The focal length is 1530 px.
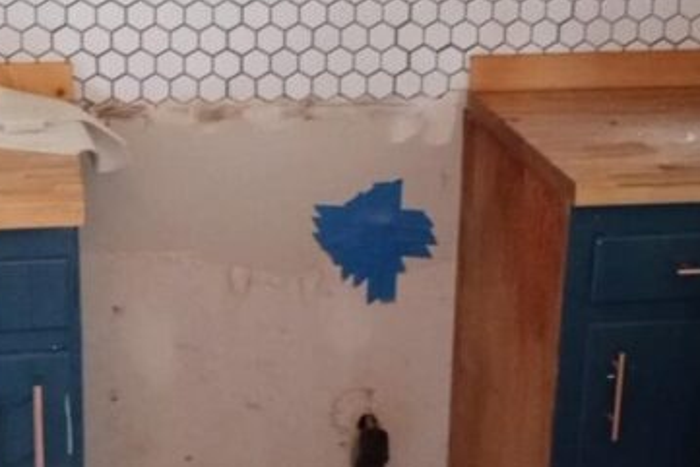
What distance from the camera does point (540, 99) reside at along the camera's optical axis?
8.82 ft

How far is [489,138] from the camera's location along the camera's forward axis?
2.64m

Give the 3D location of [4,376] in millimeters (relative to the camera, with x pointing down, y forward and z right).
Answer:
(200, 2130, -481)

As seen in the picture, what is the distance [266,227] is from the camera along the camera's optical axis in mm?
2763

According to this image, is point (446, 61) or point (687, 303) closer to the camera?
point (687, 303)

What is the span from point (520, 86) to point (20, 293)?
107 cm

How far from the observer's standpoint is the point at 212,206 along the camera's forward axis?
2.73 m

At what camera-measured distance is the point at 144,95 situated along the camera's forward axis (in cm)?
266

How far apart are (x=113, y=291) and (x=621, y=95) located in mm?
977

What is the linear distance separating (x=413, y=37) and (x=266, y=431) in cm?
80

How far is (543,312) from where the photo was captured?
2.36 metres

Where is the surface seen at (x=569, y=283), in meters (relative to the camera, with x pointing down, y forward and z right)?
(0.07, 2.26, 0.32)

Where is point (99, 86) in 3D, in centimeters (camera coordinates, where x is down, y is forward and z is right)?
(-26, 264, -43)

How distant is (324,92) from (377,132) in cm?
12

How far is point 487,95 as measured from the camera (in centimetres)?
272

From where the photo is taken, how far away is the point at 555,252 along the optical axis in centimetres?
229

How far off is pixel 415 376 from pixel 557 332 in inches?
25.9

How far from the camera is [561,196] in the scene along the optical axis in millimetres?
2252

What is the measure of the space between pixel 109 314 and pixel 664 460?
1018mm

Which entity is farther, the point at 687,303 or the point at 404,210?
the point at 404,210
